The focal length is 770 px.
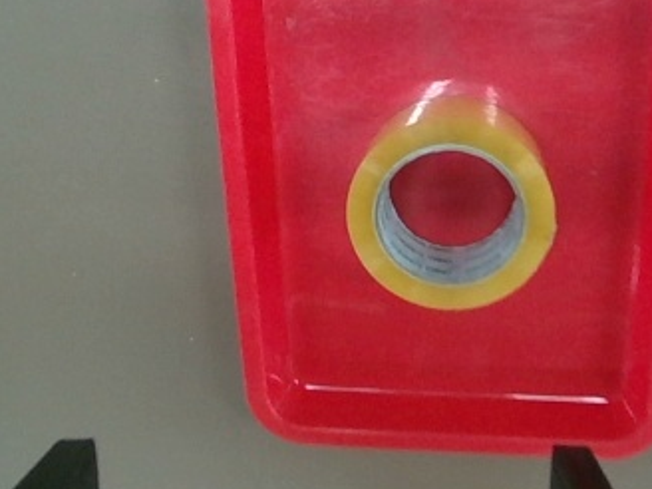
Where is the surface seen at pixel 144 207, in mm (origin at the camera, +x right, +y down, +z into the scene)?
(-116, -24, 502)

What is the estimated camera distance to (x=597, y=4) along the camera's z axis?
0.397 m

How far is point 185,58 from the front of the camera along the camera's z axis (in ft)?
1.497

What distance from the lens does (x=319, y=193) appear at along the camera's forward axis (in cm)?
47.4

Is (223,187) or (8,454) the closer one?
(223,187)

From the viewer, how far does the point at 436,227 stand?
0.468 meters

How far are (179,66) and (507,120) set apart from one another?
196 millimetres

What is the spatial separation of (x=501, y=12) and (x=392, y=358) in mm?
232

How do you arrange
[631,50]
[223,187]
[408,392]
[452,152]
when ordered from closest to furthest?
[631,50]
[452,152]
[223,187]
[408,392]

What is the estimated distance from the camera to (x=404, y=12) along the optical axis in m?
0.419

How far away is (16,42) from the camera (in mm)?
471

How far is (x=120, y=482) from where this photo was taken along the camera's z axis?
1.963 ft

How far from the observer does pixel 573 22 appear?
40.4 centimetres

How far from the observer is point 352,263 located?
48.9 centimetres

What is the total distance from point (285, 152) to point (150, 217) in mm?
103

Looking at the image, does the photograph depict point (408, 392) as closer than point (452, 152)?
No

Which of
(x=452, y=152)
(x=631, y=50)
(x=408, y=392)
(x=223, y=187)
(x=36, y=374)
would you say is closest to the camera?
(x=631, y=50)

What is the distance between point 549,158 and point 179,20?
230 millimetres

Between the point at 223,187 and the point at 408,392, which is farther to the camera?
the point at 408,392

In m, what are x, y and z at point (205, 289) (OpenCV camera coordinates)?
(-0.078, 0.029, 0.518)

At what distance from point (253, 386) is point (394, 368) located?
0.303ft

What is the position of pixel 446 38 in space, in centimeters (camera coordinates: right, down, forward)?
(6.7, -11.5, 42.1)

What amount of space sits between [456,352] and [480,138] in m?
0.167
